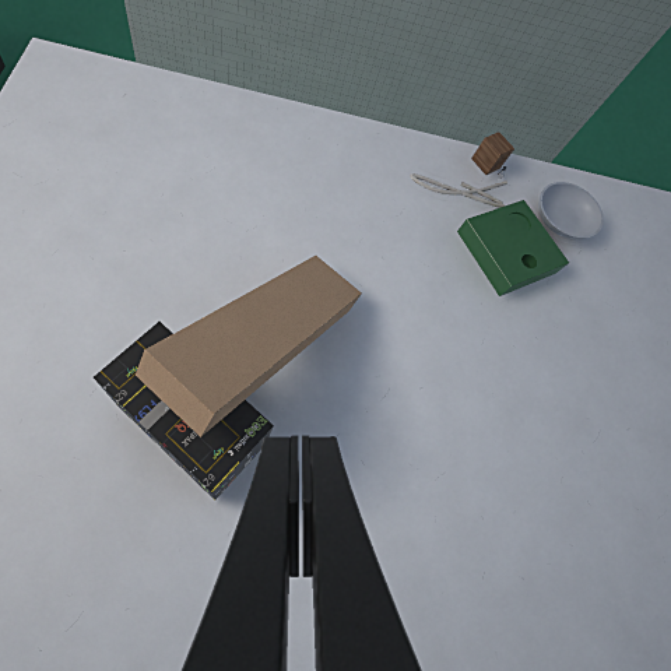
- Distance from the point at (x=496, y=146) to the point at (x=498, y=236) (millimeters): 137 mm
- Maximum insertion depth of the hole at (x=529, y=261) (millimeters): 13 mm
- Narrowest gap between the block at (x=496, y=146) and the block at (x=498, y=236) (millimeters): 65 mm
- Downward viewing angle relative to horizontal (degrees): 64°
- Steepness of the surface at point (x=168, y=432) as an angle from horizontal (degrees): 0°
